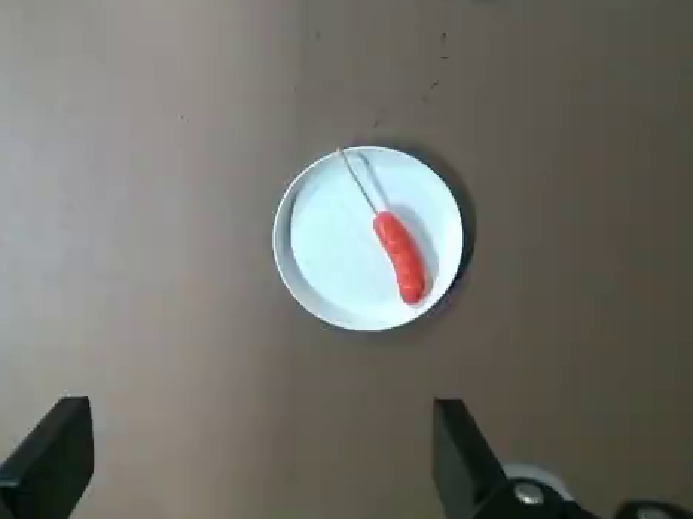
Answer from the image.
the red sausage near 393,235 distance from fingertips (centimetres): 40.2
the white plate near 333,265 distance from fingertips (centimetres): 42.5
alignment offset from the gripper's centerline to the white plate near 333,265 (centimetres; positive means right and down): (4.3, 5.8)
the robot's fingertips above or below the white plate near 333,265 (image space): below
